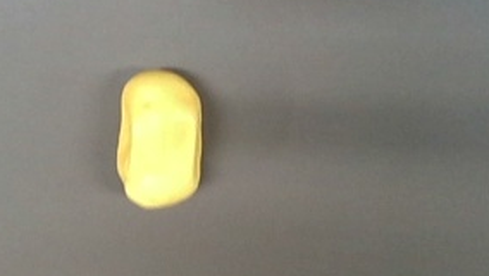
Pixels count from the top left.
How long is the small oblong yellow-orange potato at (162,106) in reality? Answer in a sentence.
I make the small oblong yellow-orange potato at (162,106) about 9.0 centimetres.
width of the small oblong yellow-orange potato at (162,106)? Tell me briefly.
5.2 centimetres wide.
